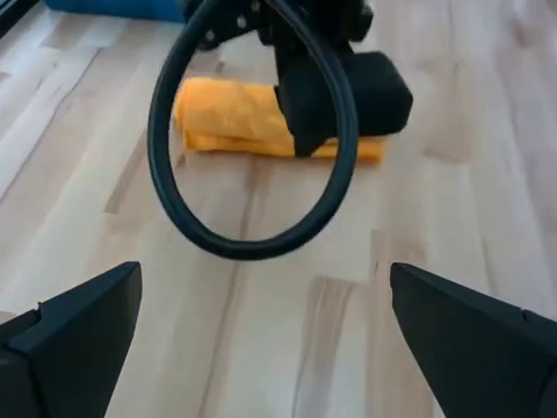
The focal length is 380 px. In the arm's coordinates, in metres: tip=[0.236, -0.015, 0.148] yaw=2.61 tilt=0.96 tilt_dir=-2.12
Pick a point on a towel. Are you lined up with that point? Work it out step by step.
Towel: pixel (228, 117)
Spot straight below the gripper: (244, 386)
Offset right in the image ≈ -0.012 m
Offset up in the image ≈ 0.209 m
Image right, in the arm's axes = (cos(yaw), sin(yaw)) = (cos(2.61), sin(2.61)) = (-0.862, 0.507)
Image up, in the arm's axes = (-sin(yaw), cos(yaw)) = (-0.507, -0.862)
Move = offset right · image right + offset up · image up = -0.012 · (-0.862, 0.507) + 0.209 · (-0.507, -0.862) = (-0.096, -0.186) m
Goal = tip + move = (0.236, -0.015) + (-0.096, -0.186) = (0.140, -0.201) m
Distance to move = √((-0.096)² + (-0.186)²) = 0.209 m
Lined up (within 0.02 m)? 0.209 ≥ 0.02, so no
